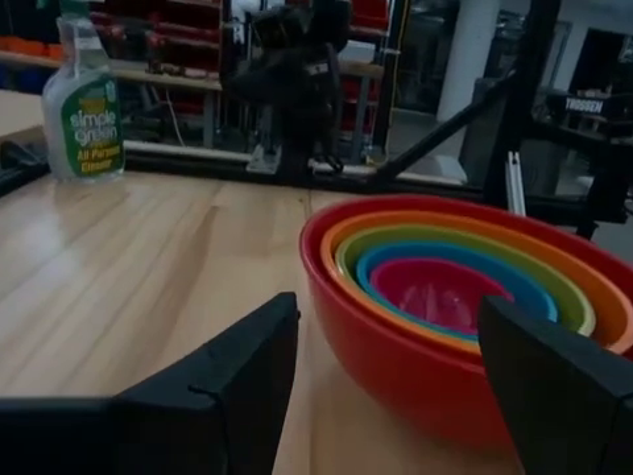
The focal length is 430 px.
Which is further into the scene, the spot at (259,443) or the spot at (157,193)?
The spot at (157,193)
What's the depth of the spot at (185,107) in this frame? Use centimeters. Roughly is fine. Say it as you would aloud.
Three hundred forty-two centimetres
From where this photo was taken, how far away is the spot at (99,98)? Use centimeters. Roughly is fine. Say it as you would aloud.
Sixty-four centimetres
